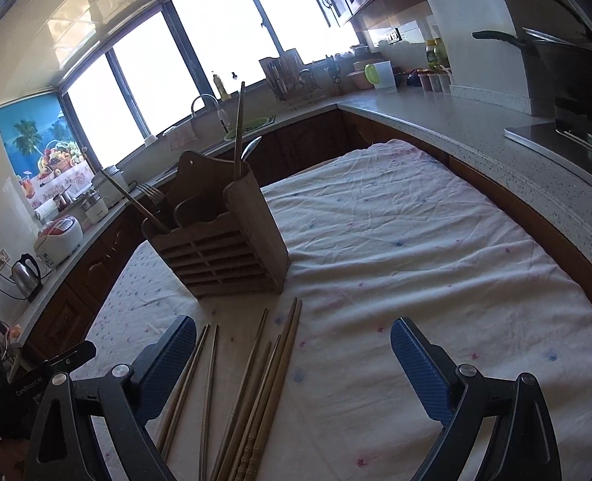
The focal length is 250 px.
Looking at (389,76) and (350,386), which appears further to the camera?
(389,76)

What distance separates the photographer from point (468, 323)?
0.561ft

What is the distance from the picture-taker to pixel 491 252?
0.692 feet

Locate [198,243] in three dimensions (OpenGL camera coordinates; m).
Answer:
(-0.110, -0.004, -0.268)

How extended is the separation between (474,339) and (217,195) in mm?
311

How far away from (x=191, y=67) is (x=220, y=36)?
341mm

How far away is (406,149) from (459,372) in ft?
1.71

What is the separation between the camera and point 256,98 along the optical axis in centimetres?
155.7

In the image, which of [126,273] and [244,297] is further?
[126,273]

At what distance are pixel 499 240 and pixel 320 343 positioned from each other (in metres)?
0.23

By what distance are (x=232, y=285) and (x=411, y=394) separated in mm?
236

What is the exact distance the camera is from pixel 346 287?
0.26 meters

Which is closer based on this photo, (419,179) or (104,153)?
(419,179)

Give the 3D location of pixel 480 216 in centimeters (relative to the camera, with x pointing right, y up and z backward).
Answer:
(23.6, 3.2, -25.8)

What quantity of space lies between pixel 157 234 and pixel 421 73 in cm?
106.9

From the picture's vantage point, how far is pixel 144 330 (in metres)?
0.32

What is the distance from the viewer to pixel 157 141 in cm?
168.0

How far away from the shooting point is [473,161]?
11.87 inches

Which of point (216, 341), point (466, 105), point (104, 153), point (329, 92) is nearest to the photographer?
point (216, 341)

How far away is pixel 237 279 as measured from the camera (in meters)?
0.29

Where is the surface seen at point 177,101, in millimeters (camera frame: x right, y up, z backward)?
(-966, 1157, -1678)

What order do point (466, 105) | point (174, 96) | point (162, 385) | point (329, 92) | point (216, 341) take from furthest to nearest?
point (174, 96), point (329, 92), point (466, 105), point (216, 341), point (162, 385)

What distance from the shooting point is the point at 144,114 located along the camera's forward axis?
1.69 metres
